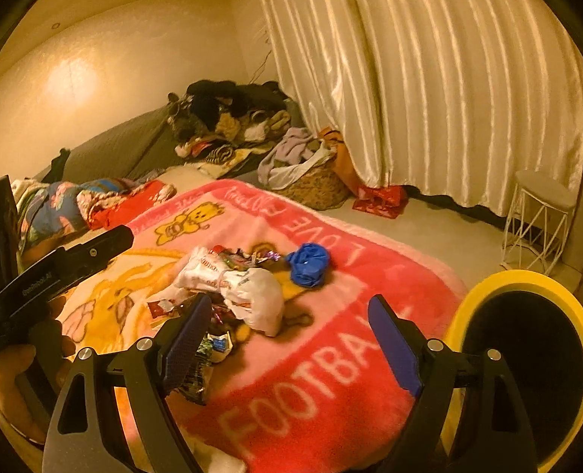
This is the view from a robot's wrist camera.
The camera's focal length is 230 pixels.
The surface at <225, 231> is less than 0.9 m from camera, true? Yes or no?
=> Yes
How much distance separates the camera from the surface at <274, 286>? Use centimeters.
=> 23.8 cm
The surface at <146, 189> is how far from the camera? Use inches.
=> 45.1 in
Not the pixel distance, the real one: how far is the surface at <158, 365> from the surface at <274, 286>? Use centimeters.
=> 17.5 cm
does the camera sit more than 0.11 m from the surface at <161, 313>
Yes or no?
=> Yes
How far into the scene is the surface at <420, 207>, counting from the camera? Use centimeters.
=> 133.2 cm
